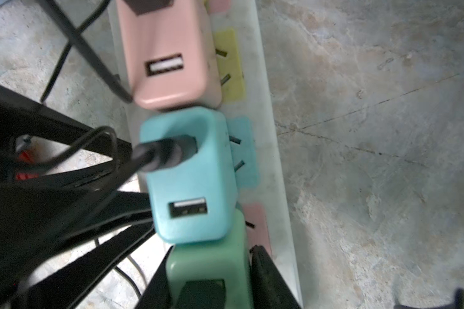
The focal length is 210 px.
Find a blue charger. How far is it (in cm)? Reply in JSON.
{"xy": [192, 190], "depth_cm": 6.8}
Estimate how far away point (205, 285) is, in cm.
6.5
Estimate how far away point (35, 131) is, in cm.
9.8
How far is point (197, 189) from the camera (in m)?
0.068
